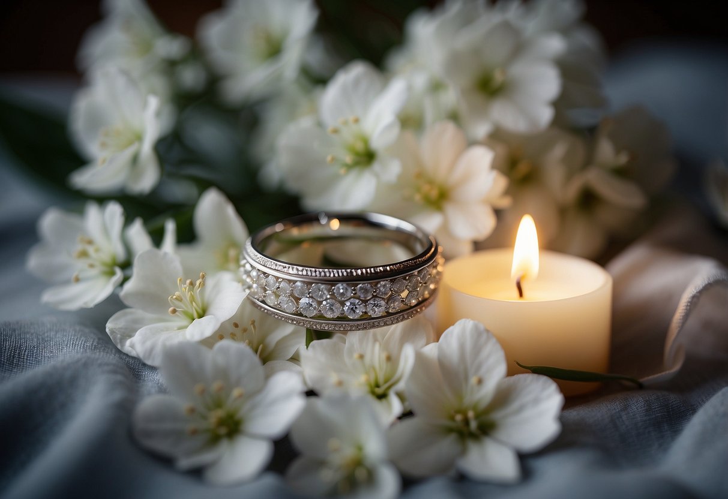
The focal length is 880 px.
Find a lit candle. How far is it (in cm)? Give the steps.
Position in the image: (533, 305)
Opposite edges: (446, 265), (609, 340)
Size in the image = √((609 - 446)² + (340 - 265)²) = 179 px
Actual size ≈ 2.0 cm
Distance = focal length · actual size / size in the image = 880 · 2.0 / 179 = 9.8 cm
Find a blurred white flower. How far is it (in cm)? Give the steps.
Position in the image: (218, 411)
Opposite edges: (132, 420), (304, 402)
Size in the image = √((304 - 132)² + (420 - 402)²) = 173 px
Actual size ≈ 1.7 cm
Distance = focal length · actual size / size in the image = 880 · 1.7 / 173 = 8.6 cm
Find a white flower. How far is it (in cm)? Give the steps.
Position in the image: (472, 409)
Opposite edges: (390, 430), (562, 395)
Size in the image = √((562 - 390)² + (430 - 395)²) = 176 px
Actual size ≈ 1.7 cm
Distance = focal length · actual size / size in the image = 880 · 1.7 / 176 = 8.5 cm
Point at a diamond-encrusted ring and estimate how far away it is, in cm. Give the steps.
Position in the image: (342, 270)
Opposite edges: (240, 270), (441, 271)
Size in the image = √((441 - 240)² + (271 - 270)²) = 201 px
Actual size ≈ 2.2 cm
Distance = focal length · actual size / size in the image = 880 · 2.2 / 201 = 9.6 cm
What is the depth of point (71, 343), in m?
0.097
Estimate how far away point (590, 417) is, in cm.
9.0
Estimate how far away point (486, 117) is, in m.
0.112
